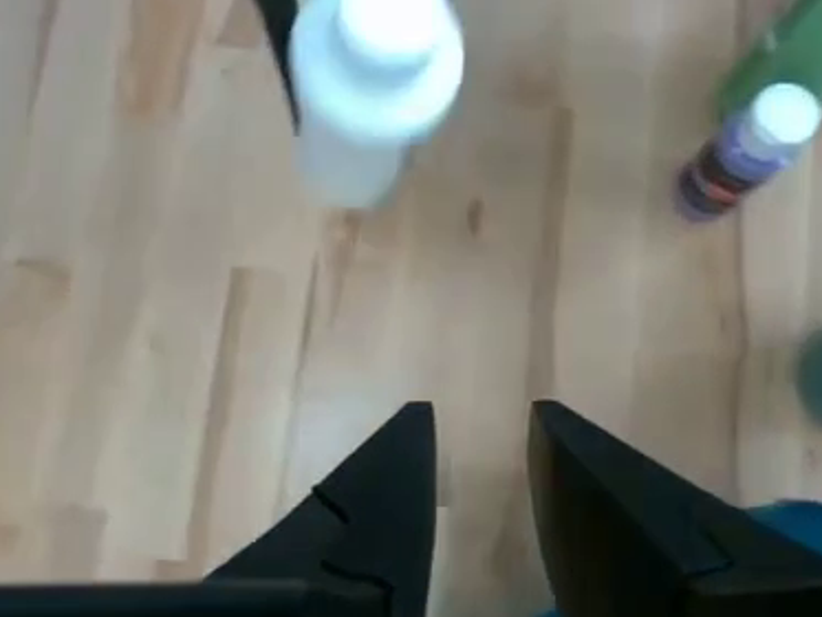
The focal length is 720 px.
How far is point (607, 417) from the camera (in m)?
0.37
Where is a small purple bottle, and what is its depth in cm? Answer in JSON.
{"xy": [768, 133], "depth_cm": 29.4}
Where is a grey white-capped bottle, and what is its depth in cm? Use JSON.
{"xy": [375, 38], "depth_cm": 16.8}
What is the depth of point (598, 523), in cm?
7.9
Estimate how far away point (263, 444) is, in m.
0.37
